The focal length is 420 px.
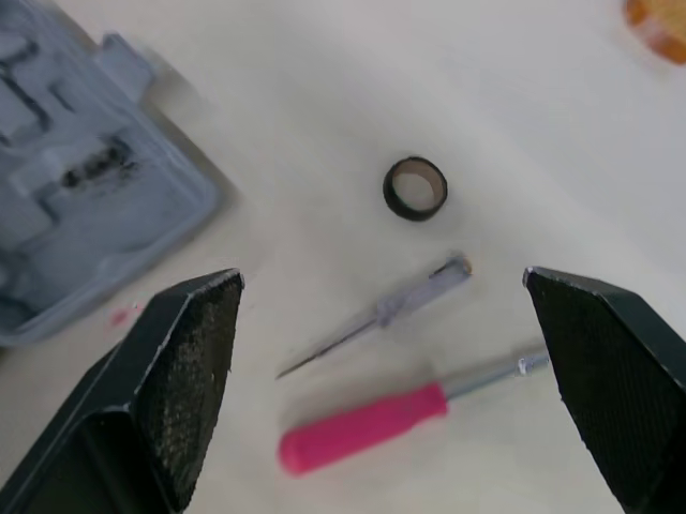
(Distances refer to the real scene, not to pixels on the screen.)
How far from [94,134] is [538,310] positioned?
24.1 centimetres

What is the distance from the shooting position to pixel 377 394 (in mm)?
221

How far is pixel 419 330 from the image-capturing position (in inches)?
9.43

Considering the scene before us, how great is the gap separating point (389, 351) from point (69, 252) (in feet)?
0.573

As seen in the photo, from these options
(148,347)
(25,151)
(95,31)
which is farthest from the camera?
(95,31)

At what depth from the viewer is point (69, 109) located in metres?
0.233

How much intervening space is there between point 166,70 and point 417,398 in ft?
0.824

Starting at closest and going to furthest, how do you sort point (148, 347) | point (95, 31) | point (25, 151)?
point (148, 347), point (25, 151), point (95, 31)

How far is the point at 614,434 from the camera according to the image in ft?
0.225

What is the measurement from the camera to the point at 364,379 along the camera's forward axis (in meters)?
0.223

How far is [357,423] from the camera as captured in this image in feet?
0.681

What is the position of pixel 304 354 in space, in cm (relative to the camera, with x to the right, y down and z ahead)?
(-2.1, 5.1, 22.1)

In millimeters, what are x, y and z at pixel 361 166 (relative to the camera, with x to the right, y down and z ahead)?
(11, -60, 272)

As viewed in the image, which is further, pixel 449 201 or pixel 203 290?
pixel 449 201

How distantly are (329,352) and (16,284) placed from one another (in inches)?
6.14

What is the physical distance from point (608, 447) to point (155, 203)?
0.735 feet

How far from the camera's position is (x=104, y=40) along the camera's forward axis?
24.5cm

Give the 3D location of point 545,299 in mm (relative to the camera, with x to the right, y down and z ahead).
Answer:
(45, 9, 93)

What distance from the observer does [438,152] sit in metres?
0.290

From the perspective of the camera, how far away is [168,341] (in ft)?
0.207

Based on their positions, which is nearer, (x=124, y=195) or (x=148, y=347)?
(x=148, y=347)

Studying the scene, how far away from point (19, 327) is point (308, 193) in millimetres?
159

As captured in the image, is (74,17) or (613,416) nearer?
(613,416)
